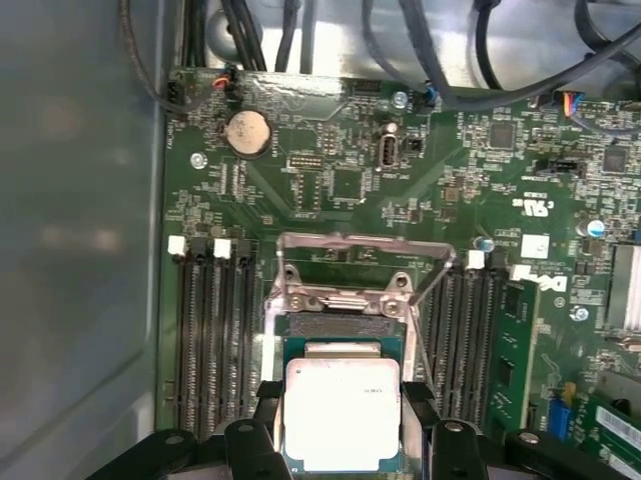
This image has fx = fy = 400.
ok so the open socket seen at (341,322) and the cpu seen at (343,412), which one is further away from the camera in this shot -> the open socket
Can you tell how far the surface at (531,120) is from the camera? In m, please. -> 0.194 meters
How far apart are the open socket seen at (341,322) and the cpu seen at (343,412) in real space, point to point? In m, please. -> 0.035 meters
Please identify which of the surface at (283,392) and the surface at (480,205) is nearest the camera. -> the surface at (283,392)
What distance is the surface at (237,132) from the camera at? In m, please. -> 0.185 meters
